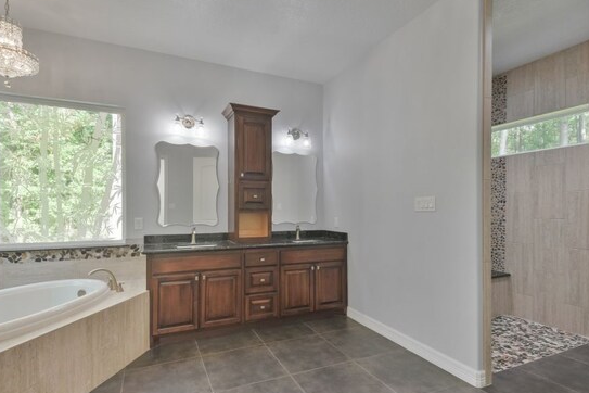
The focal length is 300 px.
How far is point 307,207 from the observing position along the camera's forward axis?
4055 millimetres

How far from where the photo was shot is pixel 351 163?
3536 mm

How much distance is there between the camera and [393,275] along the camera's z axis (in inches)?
114

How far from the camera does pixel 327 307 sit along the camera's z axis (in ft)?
11.3

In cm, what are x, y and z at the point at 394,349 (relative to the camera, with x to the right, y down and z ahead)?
(88, 136, 269)

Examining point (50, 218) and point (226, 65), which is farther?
point (226, 65)

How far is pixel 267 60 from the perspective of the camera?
3492mm

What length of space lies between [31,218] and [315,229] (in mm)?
3067

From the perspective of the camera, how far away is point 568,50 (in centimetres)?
321

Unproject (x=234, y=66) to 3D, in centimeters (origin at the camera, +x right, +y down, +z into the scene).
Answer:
(-72, -154, 364)

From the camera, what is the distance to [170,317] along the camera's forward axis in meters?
2.70

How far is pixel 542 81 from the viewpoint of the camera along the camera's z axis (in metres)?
3.42

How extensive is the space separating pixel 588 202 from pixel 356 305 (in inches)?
96.1

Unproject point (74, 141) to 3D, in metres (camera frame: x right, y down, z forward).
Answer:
(-2.18, -0.54, 2.92)

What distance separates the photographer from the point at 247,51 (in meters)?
3.30

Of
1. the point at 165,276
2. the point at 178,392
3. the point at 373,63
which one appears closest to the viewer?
the point at 178,392

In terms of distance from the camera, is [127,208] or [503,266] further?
[503,266]

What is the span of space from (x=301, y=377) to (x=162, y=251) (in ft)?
5.23

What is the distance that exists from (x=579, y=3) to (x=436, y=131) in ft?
4.91

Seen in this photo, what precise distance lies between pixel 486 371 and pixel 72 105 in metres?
4.17

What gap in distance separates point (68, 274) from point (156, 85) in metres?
2.11

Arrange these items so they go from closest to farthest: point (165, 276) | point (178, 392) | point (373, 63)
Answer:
point (178, 392), point (165, 276), point (373, 63)

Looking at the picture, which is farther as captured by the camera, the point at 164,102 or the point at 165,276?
the point at 164,102
